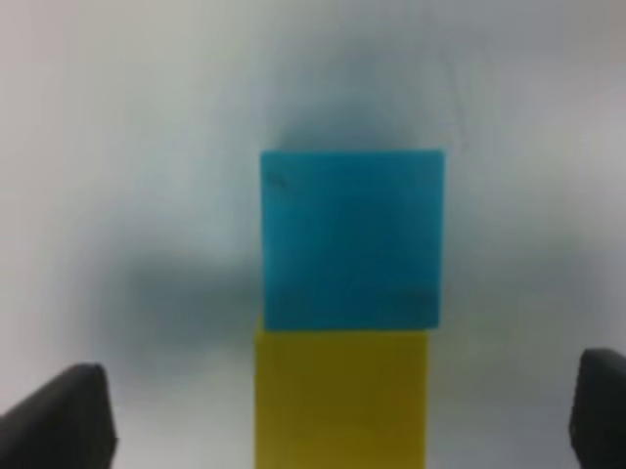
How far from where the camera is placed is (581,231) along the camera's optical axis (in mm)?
167

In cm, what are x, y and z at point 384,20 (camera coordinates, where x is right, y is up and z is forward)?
(2.0, 5.9, 16.0)

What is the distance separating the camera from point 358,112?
0.536 feet

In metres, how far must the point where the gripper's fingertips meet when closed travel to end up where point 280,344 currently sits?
0.02

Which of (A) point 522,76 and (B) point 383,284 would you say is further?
(A) point 522,76

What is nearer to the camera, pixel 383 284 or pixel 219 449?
pixel 383 284

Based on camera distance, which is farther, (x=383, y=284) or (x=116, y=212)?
(x=116, y=212)

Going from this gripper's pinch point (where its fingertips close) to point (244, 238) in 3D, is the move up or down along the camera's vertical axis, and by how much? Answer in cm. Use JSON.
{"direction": "up", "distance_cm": 3.0}

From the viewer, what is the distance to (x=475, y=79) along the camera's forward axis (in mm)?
161

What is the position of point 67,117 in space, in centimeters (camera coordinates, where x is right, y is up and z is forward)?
(-6.7, 3.3, 16.3)

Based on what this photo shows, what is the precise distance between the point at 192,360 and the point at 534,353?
0.10 meters

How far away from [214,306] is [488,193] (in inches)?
3.29

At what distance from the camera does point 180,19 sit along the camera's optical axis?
16.0cm

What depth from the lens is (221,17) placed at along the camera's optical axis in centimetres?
16.0

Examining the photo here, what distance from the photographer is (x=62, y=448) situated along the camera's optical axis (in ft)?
0.33

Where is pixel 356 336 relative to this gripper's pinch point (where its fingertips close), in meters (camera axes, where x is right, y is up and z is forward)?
(0.005, 0.009, 0.009)

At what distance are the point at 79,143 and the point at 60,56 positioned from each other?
2.4 centimetres

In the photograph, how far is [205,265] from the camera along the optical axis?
16.7 centimetres

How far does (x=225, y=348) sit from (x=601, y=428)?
0.327 ft

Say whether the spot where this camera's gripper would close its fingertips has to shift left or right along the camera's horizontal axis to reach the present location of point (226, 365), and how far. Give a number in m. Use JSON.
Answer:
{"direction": "left", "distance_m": 0.029}

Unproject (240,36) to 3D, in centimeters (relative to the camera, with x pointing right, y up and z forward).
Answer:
(-1.9, 5.5, 16.1)

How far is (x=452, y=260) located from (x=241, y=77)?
0.08m

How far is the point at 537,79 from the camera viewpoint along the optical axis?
0.531ft

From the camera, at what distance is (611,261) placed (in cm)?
16.9
